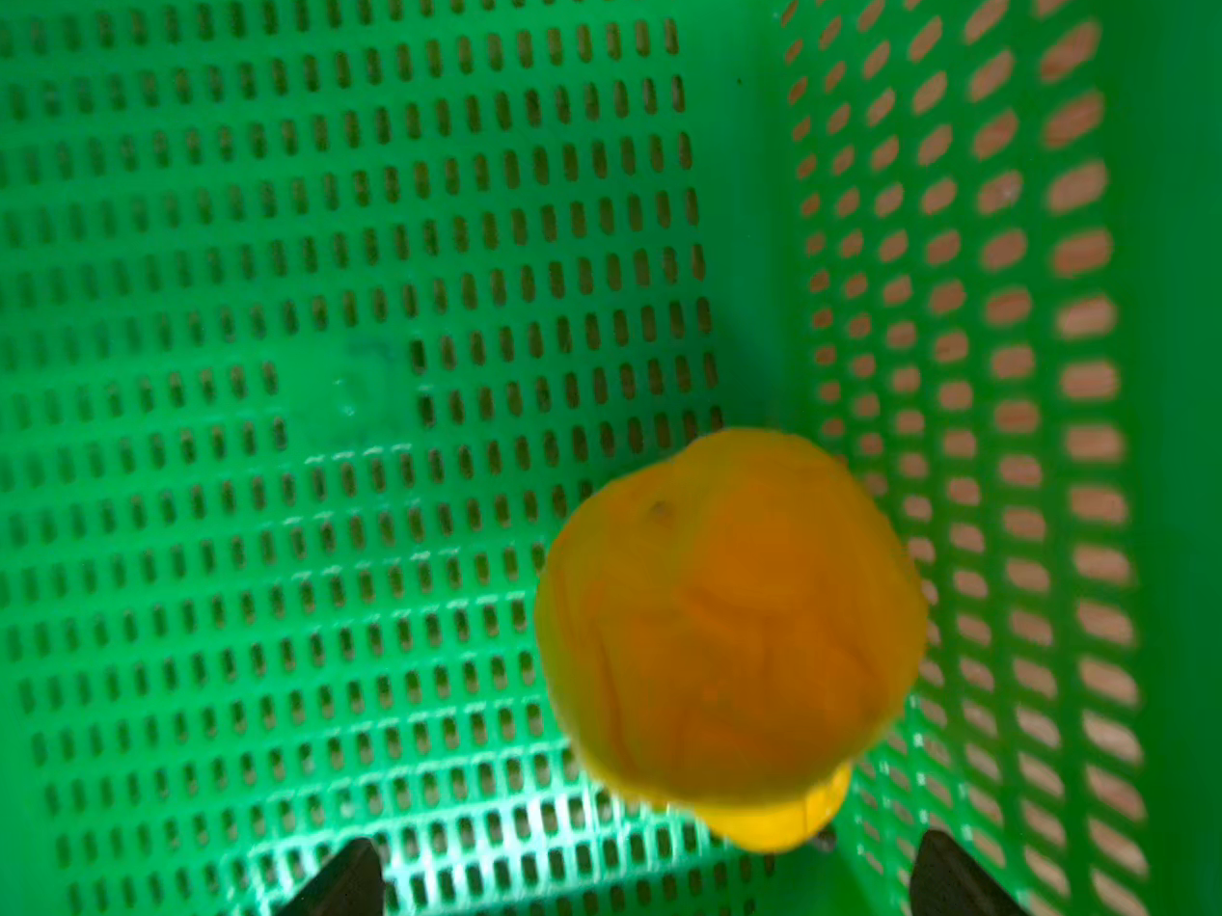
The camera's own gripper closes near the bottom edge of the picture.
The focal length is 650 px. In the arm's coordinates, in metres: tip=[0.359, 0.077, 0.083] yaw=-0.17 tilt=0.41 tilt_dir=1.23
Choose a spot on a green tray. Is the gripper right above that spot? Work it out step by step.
Green tray: pixel (257, 256)
Going straight down, the gripper lands at: (650, 826)
Gap right in the picture ≈ -0.083 m
Gap up in the picture ≈ 0.096 m
Picture right, in the arm's axes = (cos(yaw), sin(yaw)) = (cos(-0.17), sin(-0.17)) = (0.986, -0.169)
Picture up, in the arm's axes = (-sin(yaw), cos(yaw)) = (0.169, 0.986)
Move = gap right * picture right + gap up * picture up = -0.083 * (0.986, -0.169) + 0.096 * (0.169, 0.986) = (-0.066, 0.109) m
New position = tip + move = (0.359, 0.077) + (-0.066, 0.109) = (0.293, 0.186) m
Length of the move = sqrt((-0.066)^2 + 0.109^2) = 0.127 m
Lined up (within 0.02 m)? 0.127 >= 0.02, so no
